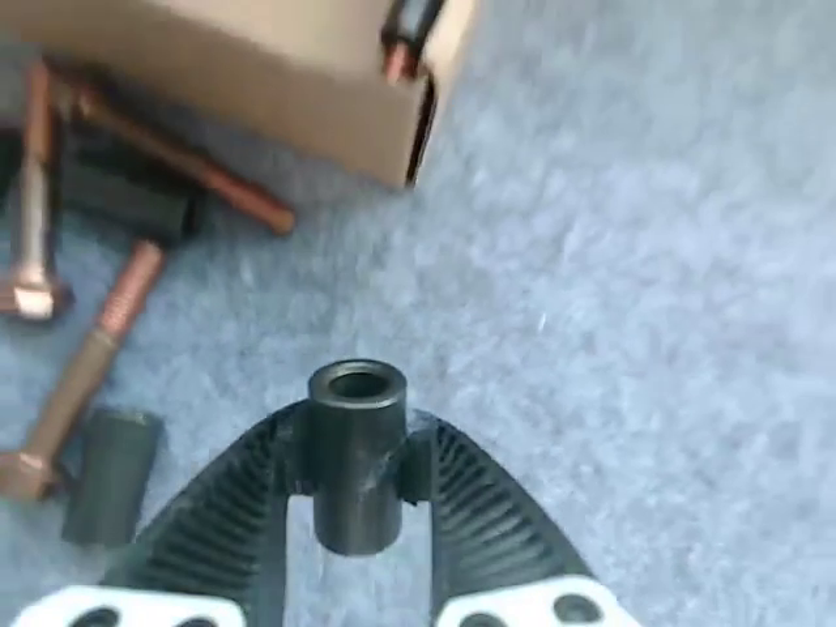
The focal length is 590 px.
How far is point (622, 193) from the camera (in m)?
0.174
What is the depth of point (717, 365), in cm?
17.2
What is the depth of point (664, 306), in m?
0.172
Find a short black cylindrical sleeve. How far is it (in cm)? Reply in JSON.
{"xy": [355, 451], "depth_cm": 10.3}
